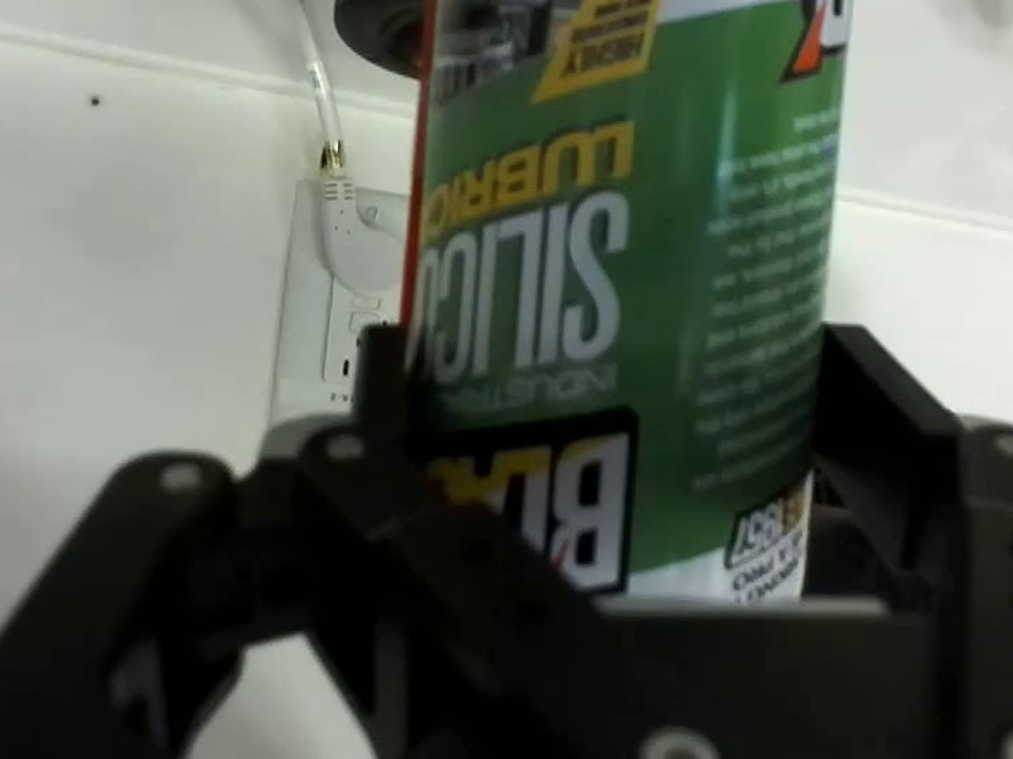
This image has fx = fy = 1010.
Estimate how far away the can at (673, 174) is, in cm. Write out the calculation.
Actual size ≈ 5.8 cm
Opposite edges: (417, 152), (835, 189)
Apparent size = √((835 − 417)² + (189 − 152)²) = 420 px
Depth = focal length × actual size ÷ apparent size = 1010 × 5.8 ÷ 420 = 13.9 cm
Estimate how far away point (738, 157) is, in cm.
13.0
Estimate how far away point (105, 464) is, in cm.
41.7
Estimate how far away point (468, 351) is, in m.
0.137
